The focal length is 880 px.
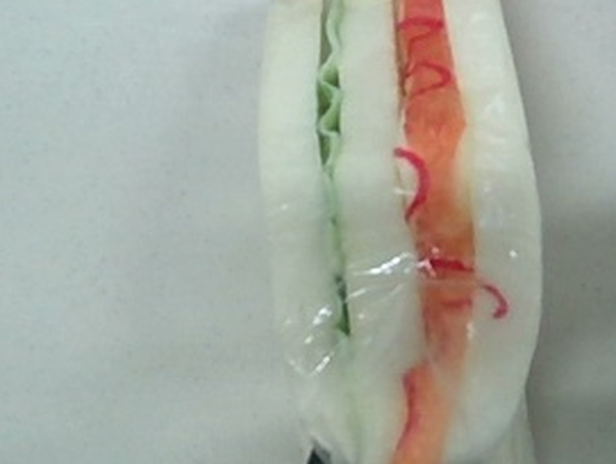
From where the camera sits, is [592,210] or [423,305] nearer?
[423,305]

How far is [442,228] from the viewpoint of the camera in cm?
13.3

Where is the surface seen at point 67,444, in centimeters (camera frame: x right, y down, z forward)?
(-6.0, 5.4, 24.5)

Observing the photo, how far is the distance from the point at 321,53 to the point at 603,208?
0.094 m

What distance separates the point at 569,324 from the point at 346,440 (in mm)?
104

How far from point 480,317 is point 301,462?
11.8 cm

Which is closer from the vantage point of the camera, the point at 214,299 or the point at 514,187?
the point at 514,187

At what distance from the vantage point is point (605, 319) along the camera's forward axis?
21.5cm

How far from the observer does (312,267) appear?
138mm

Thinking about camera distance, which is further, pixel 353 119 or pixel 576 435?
pixel 576 435

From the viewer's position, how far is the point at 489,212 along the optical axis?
0.134m

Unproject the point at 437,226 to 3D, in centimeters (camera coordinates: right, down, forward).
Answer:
(2.0, -0.1, 13.3)

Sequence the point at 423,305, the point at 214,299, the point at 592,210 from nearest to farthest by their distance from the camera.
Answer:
the point at 423,305 < the point at 592,210 < the point at 214,299

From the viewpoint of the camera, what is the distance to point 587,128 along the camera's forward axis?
0.679 ft

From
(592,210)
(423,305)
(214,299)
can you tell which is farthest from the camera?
(214,299)

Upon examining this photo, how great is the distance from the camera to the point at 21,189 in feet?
0.769

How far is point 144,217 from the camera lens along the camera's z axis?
0.756 ft

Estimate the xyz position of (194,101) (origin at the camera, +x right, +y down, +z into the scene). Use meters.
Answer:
(-0.027, -0.032, 0.223)

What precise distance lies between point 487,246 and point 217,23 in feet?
0.369

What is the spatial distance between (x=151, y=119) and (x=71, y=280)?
0.046m

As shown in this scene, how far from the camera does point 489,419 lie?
0.128 m

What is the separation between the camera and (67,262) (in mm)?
236
